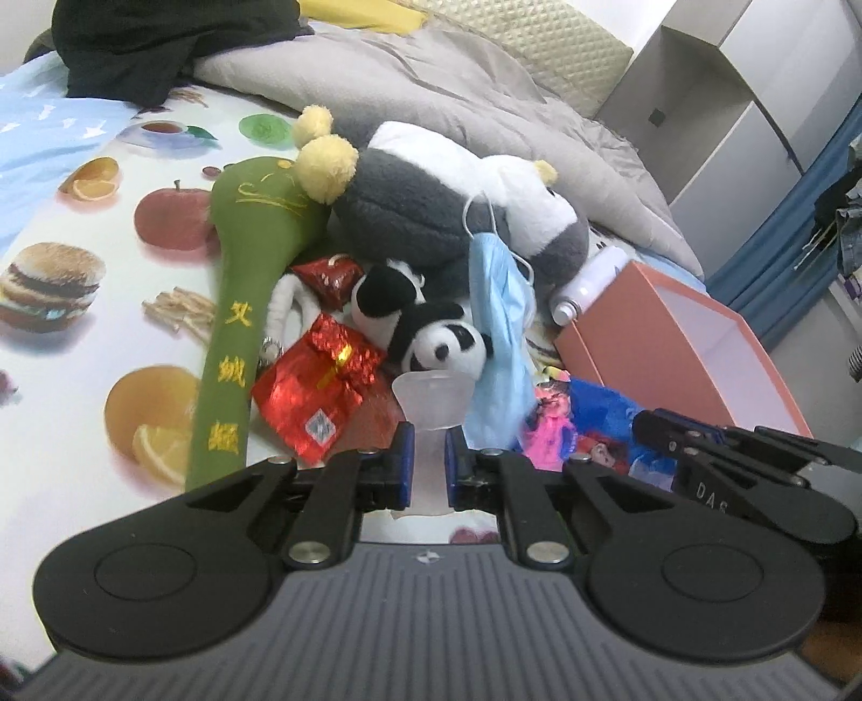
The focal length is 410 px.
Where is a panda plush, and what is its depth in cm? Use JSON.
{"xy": [420, 334], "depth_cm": 24.9}
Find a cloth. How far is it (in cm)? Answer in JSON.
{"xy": [136, 67], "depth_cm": 32.4}
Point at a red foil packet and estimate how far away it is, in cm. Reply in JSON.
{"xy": [310, 395], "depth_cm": 22.1}
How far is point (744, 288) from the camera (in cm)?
188.8
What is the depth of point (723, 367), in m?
0.477
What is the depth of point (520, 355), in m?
0.281
